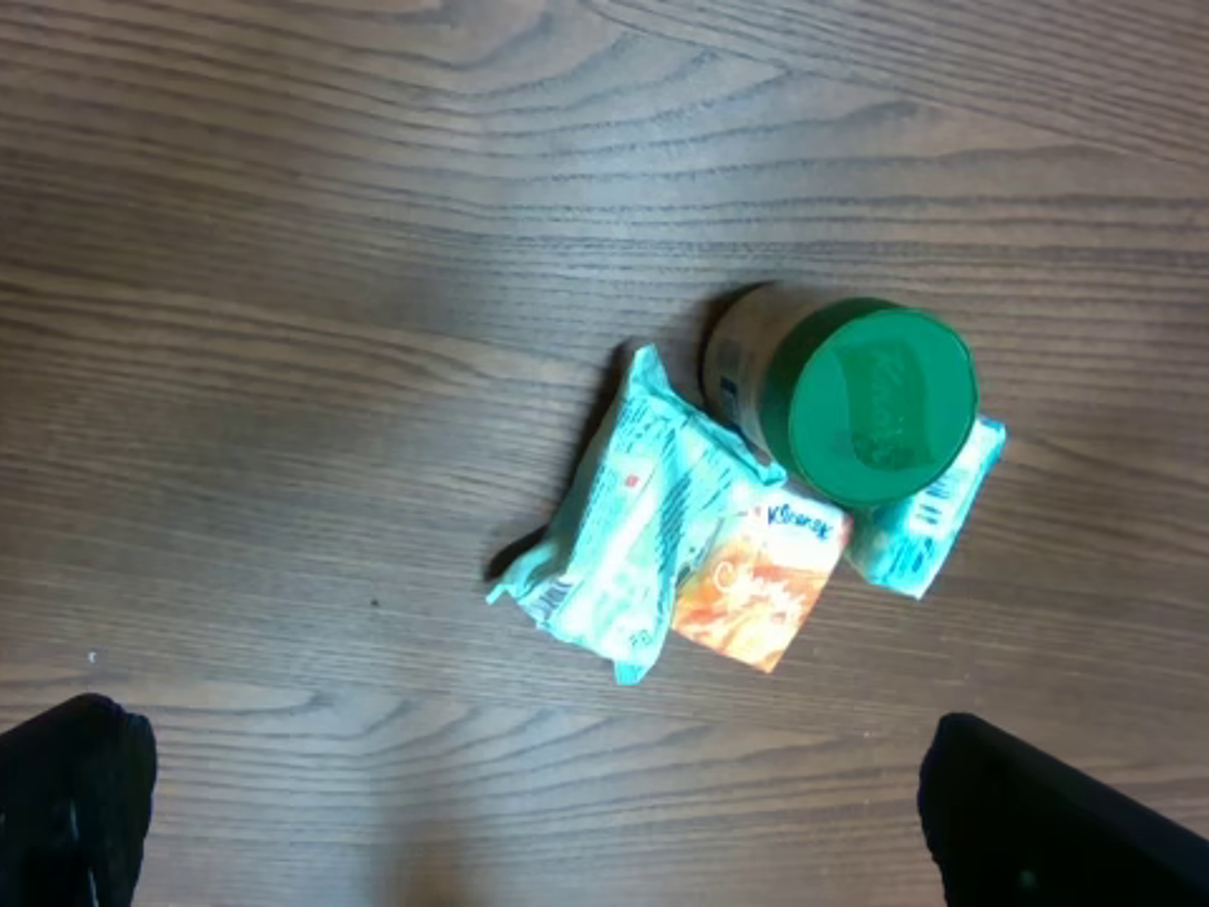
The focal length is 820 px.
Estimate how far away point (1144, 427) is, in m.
0.371
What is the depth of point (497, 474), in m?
0.337
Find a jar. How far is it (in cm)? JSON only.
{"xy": [872, 391], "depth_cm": 25.7}
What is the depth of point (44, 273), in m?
0.293
